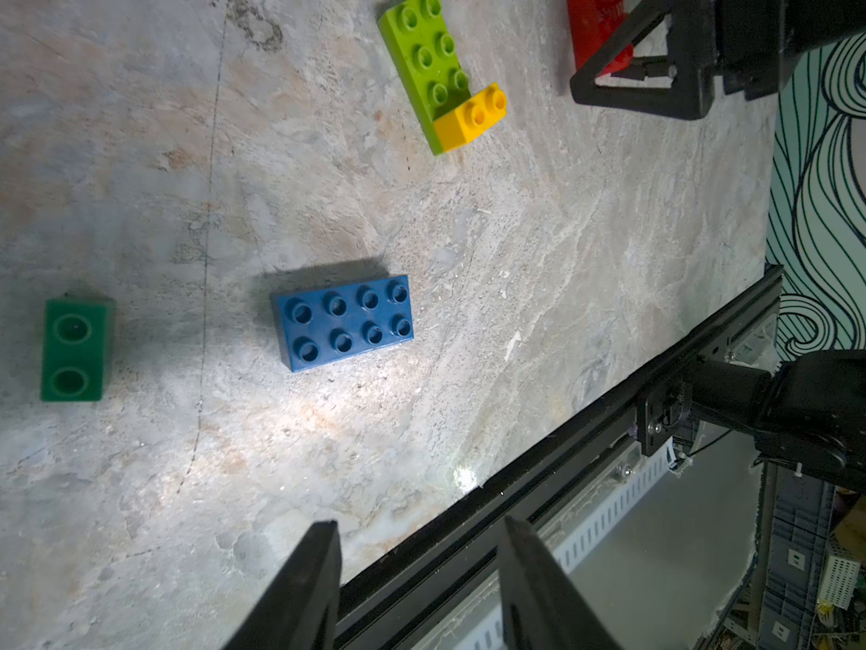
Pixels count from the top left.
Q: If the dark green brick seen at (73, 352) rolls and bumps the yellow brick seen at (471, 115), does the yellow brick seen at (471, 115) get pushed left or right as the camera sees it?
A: Right.
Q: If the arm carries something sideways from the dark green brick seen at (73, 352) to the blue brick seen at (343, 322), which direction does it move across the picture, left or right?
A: Right.
